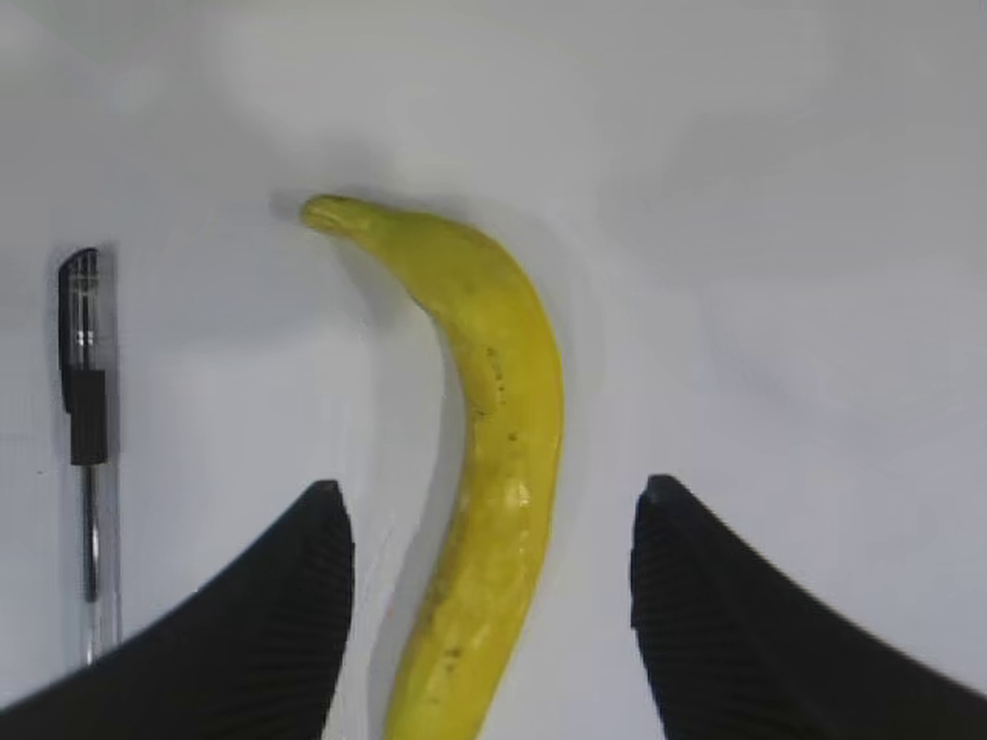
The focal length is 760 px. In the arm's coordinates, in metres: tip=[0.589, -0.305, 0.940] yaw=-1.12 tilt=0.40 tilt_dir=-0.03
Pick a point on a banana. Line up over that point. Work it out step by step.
Banana: at (494, 355)
Where the gripper would land: (397, 382)
Offset right in the picture ~ 0.027 m
Offset up in the picture ~ 0.012 m
Picture right, in the arm's axes = (cos(yaw), sin(yaw)) = (cos(-1.12), sin(-1.12)) = (0.436, -0.900)
Picture up, in the arm's axes = (-sin(yaw), cos(yaw)) = (0.900, 0.436)
Move = offset right * picture right + offset up * picture up = 0.027 * (0.436, -0.900) + 0.012 * (0.900, 0.436) = (0.023, -0.019) m
Target = tip + move = (0.589, -0.305) + (0.023, -0.019) = (0.612, -0.324) m
Length of the move = sqrt(0.023**2 + (-0.019)**2) = 0.030 m
Lined up to begin with (within 0.02 m)? 0.030 >= 0.02, so no
